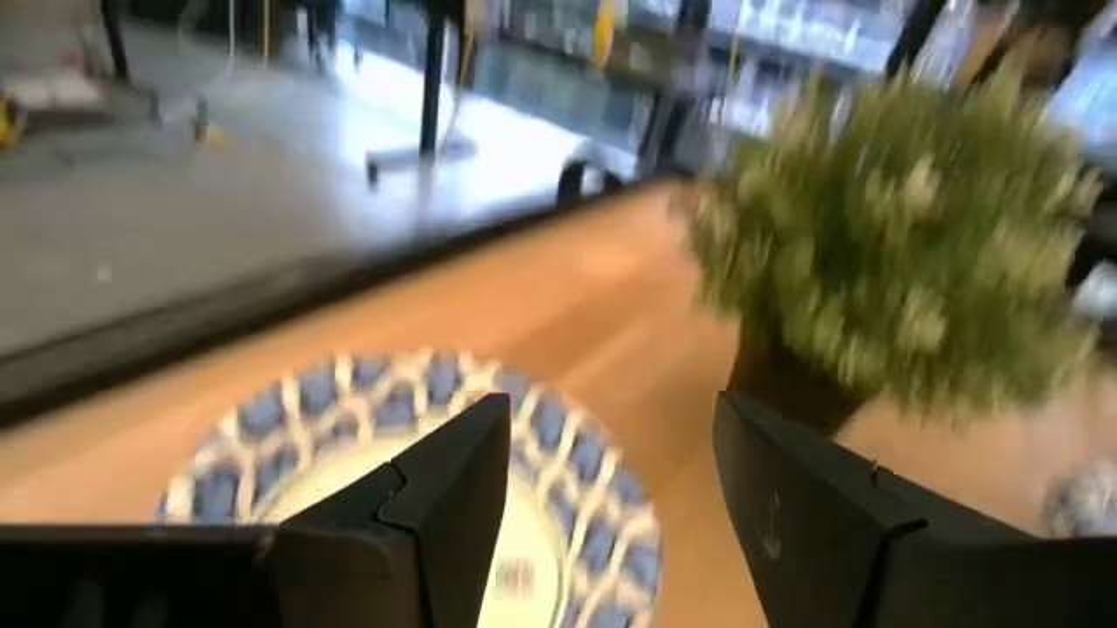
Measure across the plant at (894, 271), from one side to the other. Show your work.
Physical size ≈ 13.6 cm
Edge pixels: (888, 83), (899, 400)
Apparent size = √((899 − 888)² + (400 − 83)²) = 317 px
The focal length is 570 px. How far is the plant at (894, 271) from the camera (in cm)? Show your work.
Distance = focal length × physical size / apparent size = 570 × 13.6 / 317 = 24.5 cm
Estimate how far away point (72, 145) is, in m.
2.188
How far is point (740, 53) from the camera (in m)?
2.861
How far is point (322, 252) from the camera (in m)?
1.946
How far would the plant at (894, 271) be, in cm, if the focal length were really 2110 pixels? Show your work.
Distance = focal length × physical size / apparent size = 2110 × 13.6 / 317 = 90.5 cm
